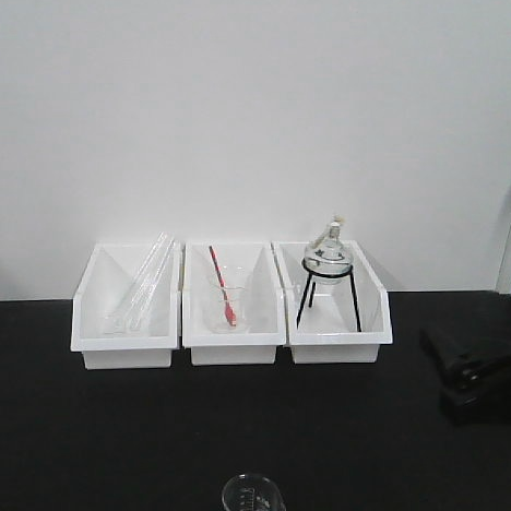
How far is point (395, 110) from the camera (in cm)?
90.3
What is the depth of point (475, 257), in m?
1.02
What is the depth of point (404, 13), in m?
0.84
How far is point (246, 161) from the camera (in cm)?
92.2
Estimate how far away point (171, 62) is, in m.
0.85
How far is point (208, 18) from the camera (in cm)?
82.8
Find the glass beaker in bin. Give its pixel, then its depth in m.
(227, 304), 0.923 m
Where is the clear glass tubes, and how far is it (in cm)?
(147, 283), 96.6 cm
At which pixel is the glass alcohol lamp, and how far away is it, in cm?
(324, 266), 86.1 cm
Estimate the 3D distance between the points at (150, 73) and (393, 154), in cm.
43.4
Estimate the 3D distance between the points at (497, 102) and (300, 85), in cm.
33.6
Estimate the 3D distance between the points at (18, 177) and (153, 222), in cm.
24.2
